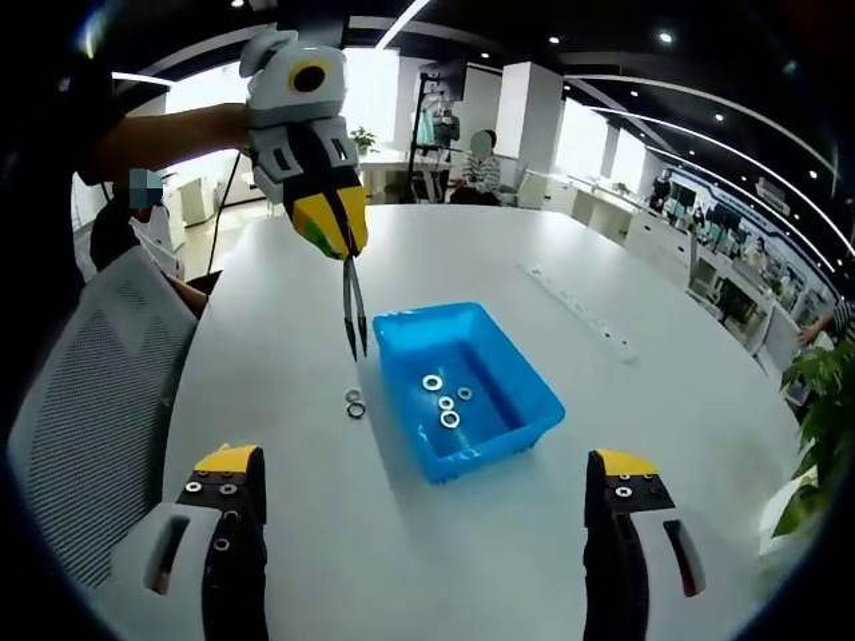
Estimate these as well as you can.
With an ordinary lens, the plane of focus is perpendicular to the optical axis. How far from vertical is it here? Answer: 37°
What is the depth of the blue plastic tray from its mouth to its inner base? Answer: 5.1 centimeters
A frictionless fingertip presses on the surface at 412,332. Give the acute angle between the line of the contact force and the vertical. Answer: 83°
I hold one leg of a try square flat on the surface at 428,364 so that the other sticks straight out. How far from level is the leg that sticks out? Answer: 90°
